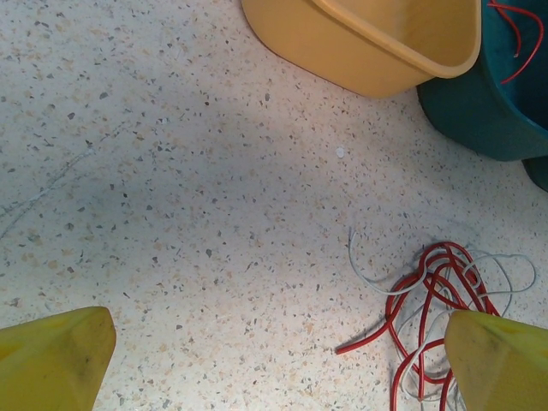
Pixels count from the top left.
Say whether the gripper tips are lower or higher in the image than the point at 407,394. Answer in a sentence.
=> In the image, the gripper tips appear higher than the point at 407,394.
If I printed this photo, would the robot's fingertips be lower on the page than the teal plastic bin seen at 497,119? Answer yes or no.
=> Yes.
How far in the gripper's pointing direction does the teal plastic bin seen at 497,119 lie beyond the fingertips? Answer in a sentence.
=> The axial distance from the jaws to the teal plastic bin seen at 497,119 is 17.8 cm.
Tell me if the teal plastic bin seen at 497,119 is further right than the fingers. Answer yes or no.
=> Yes
